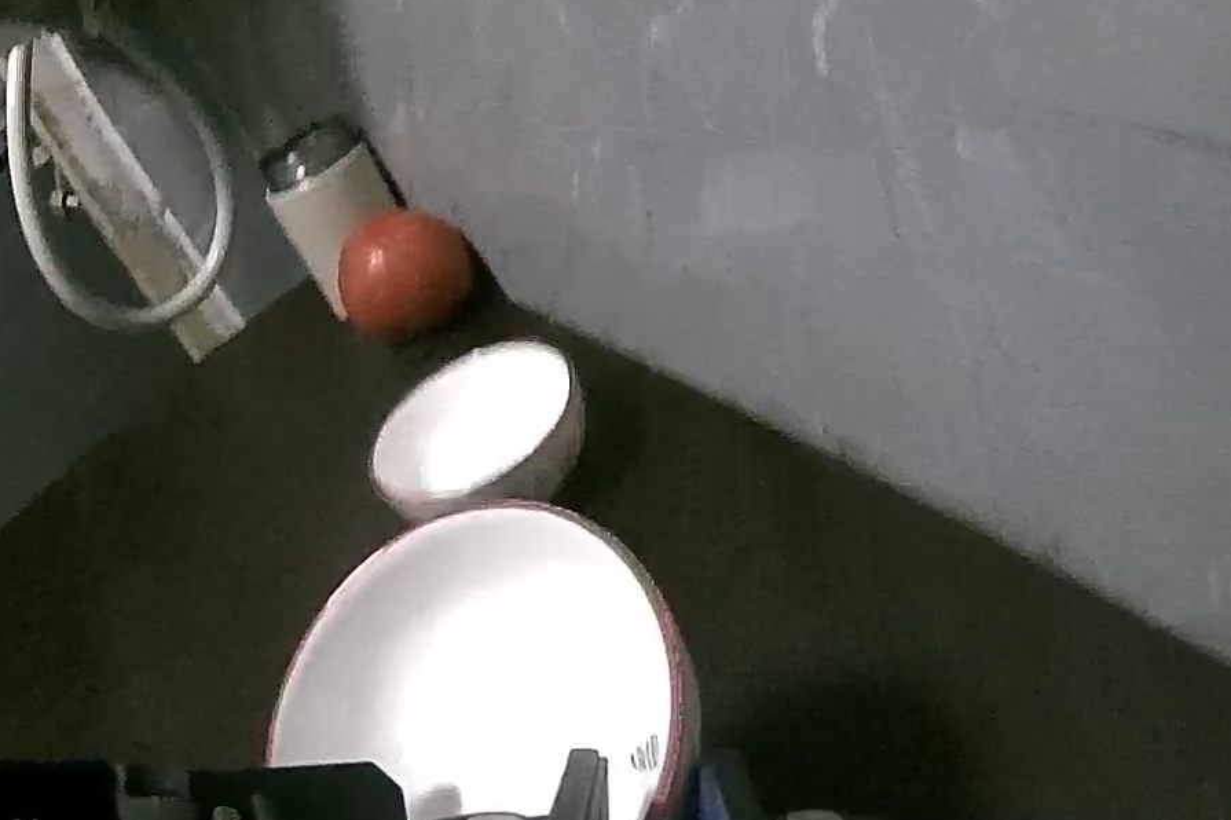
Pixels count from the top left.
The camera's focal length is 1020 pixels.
Ranking the white hose seen at (x=73, y=297) and the red ball seen at (x=402, y=267) by depth, the farther comes out as the white hose.
The breadth of the red ball seen at (x=402, y=267) is about 7.2 cm.
